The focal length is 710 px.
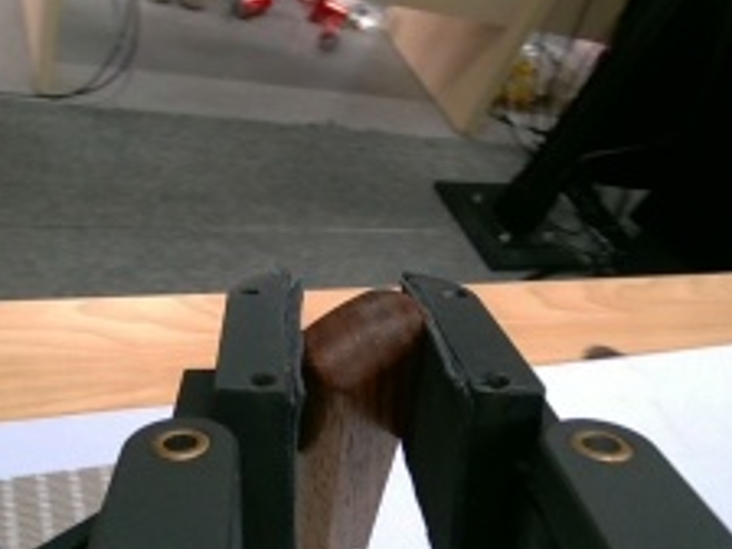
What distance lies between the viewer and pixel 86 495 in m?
0.267

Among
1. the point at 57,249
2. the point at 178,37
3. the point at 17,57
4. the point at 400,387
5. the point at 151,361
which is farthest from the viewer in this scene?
the point at 178,37

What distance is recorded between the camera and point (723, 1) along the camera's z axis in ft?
4.576

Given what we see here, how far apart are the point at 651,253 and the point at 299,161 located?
32.05 inches

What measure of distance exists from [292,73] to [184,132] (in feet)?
1.618

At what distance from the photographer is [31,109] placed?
144.3 cm

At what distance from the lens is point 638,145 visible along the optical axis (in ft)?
5.353

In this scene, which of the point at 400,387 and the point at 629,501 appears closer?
the point at 629,501

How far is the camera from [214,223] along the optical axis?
4.664 feet

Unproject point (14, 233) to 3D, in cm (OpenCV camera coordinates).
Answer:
(-62.4, -7.3, 119.4)

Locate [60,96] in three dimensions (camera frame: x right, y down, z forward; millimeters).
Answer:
(-679, -397, 1512)

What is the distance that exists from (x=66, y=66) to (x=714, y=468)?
1.591 m

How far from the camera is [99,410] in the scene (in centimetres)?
31.7

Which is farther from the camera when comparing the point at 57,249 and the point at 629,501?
the point at 57,249

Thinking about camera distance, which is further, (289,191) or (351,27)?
(351,27)

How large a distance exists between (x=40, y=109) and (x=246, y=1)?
0.904 meters

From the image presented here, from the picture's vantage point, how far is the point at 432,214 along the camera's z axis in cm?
175.0

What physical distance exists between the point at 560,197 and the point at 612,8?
1.766ft

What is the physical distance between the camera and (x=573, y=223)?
1.909 m

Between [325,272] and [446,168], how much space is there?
62.9 cm

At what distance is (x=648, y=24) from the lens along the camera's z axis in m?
1.450

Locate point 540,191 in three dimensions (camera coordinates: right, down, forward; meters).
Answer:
(0.401, -0.193, 1.714)

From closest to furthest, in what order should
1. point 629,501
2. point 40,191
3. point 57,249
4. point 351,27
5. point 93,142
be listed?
point 629,501 → point 57,249 → point 40,191 → point 93,142 → point 351,27
